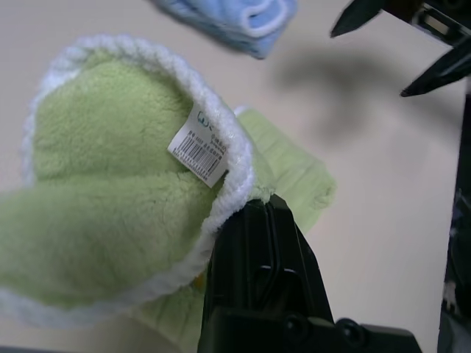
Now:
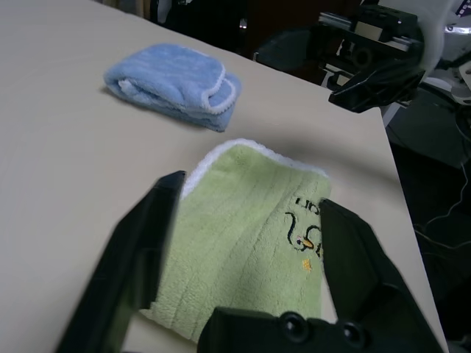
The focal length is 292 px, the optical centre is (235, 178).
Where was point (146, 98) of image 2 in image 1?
[183, 8]
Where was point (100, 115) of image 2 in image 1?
[134, 23]
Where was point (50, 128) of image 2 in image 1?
[82, 31]
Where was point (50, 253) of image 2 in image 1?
hidden
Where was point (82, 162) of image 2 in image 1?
hidden
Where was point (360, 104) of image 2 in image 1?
moved
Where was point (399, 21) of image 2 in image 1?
out of view
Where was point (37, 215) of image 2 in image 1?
hidden
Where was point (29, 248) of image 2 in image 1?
hidden
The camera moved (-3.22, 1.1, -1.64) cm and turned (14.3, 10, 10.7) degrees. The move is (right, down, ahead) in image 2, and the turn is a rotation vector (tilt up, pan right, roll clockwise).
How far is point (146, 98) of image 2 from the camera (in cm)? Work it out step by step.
In image 1: (183, 8)
Lens distortion: small
Corrected for the turn = (183, 8) rotated by (-14.3, -10, -10.7) degrees = (113, 104)
Parallax in x = 113 - 146 = -33 px
Pixels from centre = 113 - 235 = -122 px
Depth = (focal length * move right - pixels from centre * move ahead) / parallax = (292 * (-3.22) - (-122) * (-1.64)) / (-33) = (-940.24 - 200.08) / (-33) = -1140.32 / (-33) = 34.6 cm
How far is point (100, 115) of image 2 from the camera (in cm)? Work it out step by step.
In image 1: (134, 23)
Lens distortion: small
Corrected for the turn = (134, 23) rotated by (-14.3, -10, -10.7) degrees = (64, 123)
Parallax in x = 64 - 100 = -36 px
Pixels from centre = 64 - 235 = -171 px
Depth = (focal length * move right - pixels from centre * move ahead) / parallax = (292 * (-3.22) - (-171) * (-1.64)) / (-36) = (-940.24 - 280.44) / (-36) = -1220.68 / (-36) = 33.9 cm
